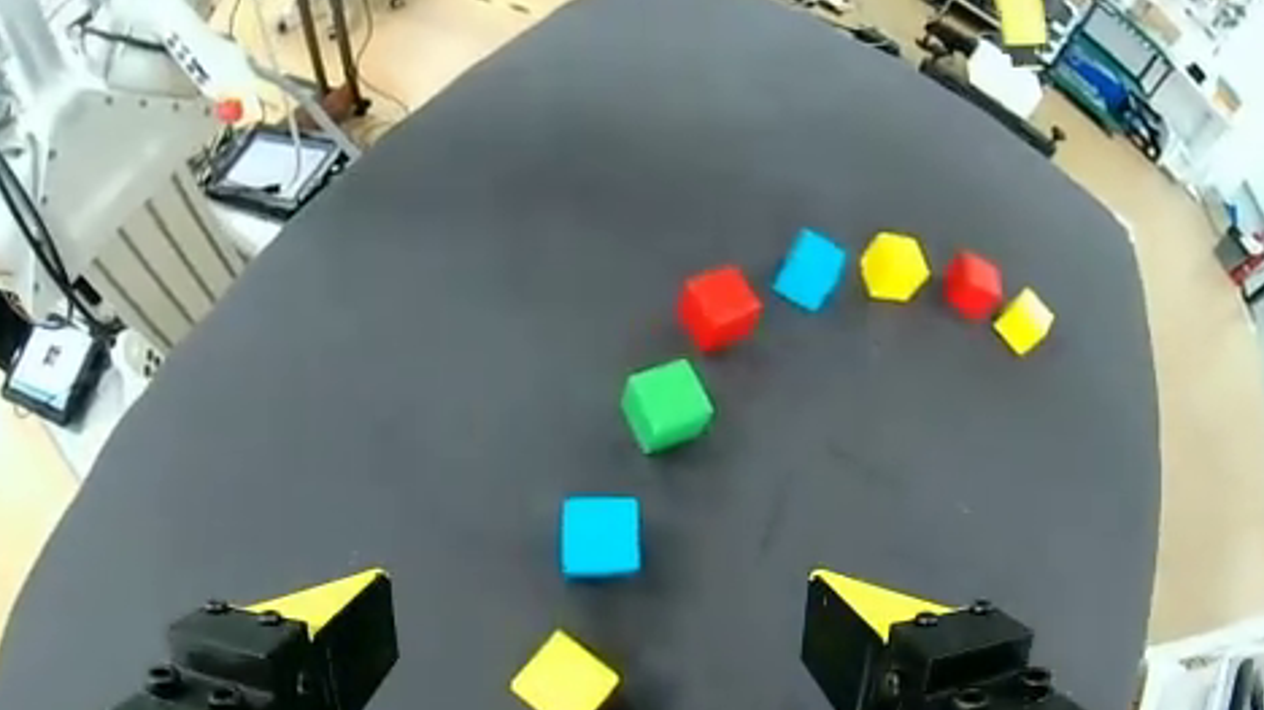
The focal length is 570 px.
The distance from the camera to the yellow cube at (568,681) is 196 millimeters.
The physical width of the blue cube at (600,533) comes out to 33 millimeters.
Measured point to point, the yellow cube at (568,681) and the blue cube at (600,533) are 62 millimeters apart.
